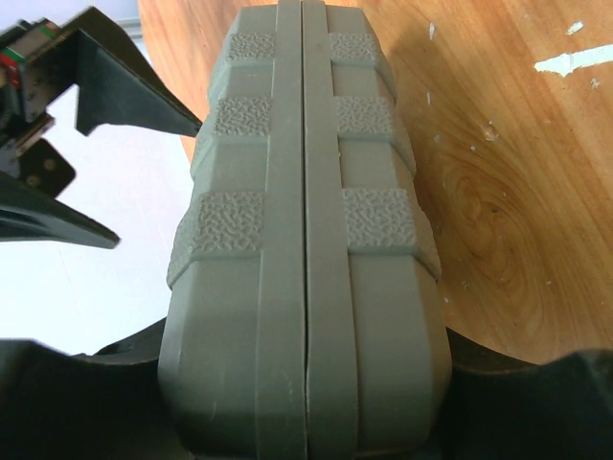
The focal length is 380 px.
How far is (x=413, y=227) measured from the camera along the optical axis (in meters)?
0.074

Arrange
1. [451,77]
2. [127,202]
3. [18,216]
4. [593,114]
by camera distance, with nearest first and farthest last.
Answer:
[593,114]
[451,77]
[18,216]
[127,202]

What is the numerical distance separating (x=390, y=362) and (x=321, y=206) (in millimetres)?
46

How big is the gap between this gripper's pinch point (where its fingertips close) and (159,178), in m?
0.602

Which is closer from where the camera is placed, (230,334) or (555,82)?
(230,334)

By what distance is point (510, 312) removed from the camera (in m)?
0.130

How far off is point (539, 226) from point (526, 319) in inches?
1.37

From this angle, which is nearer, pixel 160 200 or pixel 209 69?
pixel 209 69

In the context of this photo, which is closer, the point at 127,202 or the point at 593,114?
the point at 593,114

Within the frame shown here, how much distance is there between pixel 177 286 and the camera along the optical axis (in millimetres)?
70

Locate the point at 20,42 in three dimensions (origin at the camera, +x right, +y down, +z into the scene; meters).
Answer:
(-0.143, -0.093, 0.181)

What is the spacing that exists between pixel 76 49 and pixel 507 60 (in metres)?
0.219

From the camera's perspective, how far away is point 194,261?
2.72 inches

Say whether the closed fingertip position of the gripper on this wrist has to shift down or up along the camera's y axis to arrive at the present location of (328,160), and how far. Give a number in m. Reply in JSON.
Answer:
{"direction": "up", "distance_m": 0.034}

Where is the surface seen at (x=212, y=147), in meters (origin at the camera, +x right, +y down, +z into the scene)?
(-0.023, -0.020, 0.085)

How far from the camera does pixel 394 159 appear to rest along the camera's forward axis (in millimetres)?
86

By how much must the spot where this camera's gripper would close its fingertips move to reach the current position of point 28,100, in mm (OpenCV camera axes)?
(-149, -89, 45)

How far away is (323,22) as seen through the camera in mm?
110

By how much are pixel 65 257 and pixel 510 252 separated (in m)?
0.663

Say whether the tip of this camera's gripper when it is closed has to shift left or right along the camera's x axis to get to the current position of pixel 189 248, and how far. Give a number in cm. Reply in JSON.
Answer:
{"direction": "left", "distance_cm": 2.2}

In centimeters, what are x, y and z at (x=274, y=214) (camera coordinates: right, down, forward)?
(-0.8, -0.4, 7.5)

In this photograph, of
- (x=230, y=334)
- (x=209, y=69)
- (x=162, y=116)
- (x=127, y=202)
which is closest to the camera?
(x=230, y=334)

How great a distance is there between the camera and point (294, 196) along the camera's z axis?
0.077 meters

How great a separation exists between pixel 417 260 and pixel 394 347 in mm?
19

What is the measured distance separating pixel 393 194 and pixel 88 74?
22.3 cm

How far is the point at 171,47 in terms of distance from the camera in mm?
499

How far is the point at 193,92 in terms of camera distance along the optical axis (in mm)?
468
